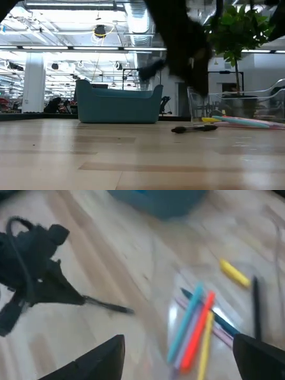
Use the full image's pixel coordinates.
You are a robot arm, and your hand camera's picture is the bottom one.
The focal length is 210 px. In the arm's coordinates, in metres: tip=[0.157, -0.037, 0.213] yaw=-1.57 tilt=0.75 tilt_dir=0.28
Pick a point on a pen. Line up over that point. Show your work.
Pen: at (111, 305)
Where the gripper would land: (203, 368)
Gap right in the image ≈ -0.168 m
Gap up in the image ≈ 0.121 m
Image right, in the arm's axes = (cos(yaw), sin(yaw)) = (cos(-1.57), sin(-1.57)) = (0.001, -1.000)
Image up, in the arm's axes = (-sin(yaw), cos(yaw)) = (1.000, 0.001)
Move = gap right × image right + gap up × image up = -0.168 × (0.001, -1.000) + 0.121 × (1.000, 0.001) = (0.121, 0.168) m
Goal = tip + move = (0.157, -0.037) + (0.121, 0.168) = (0.278, 0.131) m
Length of the move = √(0.121² + 0.168²) = 0.207 m
Lined up before the move (within 0.02 m)? 0.207 ≥ 0.02, so no
